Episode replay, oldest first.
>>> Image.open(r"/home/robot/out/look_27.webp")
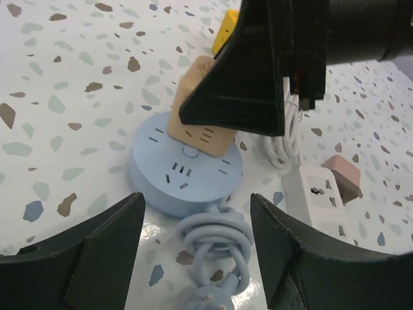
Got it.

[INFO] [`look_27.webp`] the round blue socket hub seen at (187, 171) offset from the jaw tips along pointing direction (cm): 4.7
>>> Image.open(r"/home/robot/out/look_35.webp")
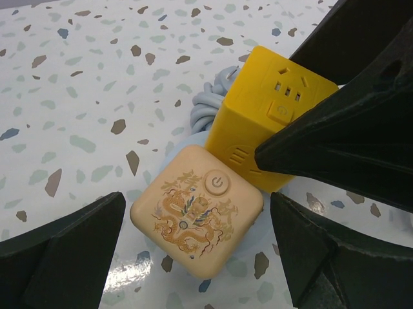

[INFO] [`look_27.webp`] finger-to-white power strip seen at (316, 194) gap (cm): 16.1
